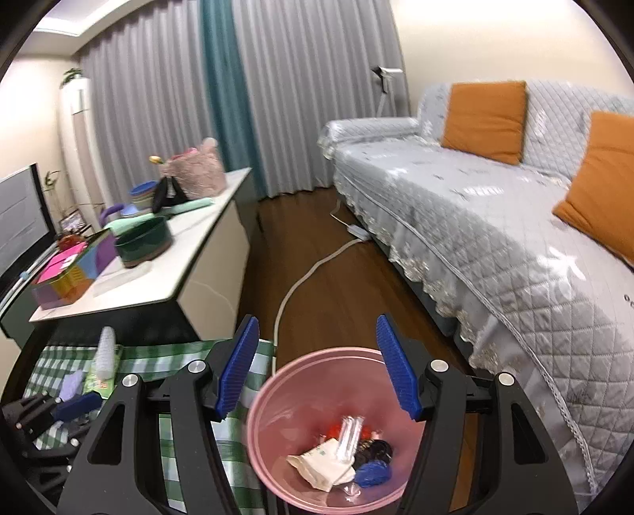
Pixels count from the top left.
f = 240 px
Behind the green checked table at (174, 352), at a greater camera distance, sits the dark green pot at (145, 241), by seven centimetres.
Behind the white wrapper at (321, 466), at a greater camera distance, sits the pink basket at (196, 172), by forty centimetres.
Behind the pink trash bin at (277, 415), at a greater camera distance, sits the white low table at (190, 261), by eight centimetres.
Behind the grey-covered sofa at (495, 237), at a greater camera distance, sits the spot at pixel (200, 125), by one hundred thirty-three centimetres.
